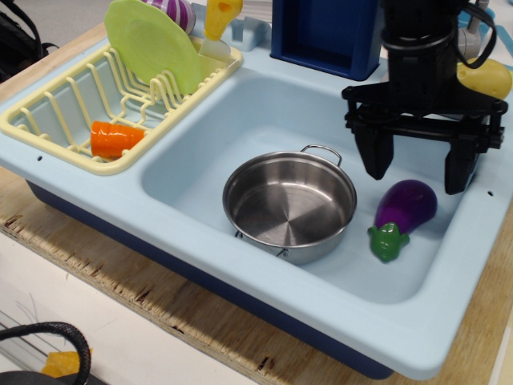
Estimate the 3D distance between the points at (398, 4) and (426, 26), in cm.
2.0
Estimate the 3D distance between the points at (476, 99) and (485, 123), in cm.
2.1
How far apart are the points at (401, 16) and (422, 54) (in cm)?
2.5
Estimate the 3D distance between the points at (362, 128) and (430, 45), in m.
0.078
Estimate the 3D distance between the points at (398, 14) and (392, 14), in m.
0.004
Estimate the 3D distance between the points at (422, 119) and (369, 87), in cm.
4.1
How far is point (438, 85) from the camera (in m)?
0.290
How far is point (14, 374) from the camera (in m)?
0.266
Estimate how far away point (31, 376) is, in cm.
26.5
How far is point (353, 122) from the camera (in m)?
0.343
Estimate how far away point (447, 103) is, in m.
0.295
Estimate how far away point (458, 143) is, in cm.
29.7
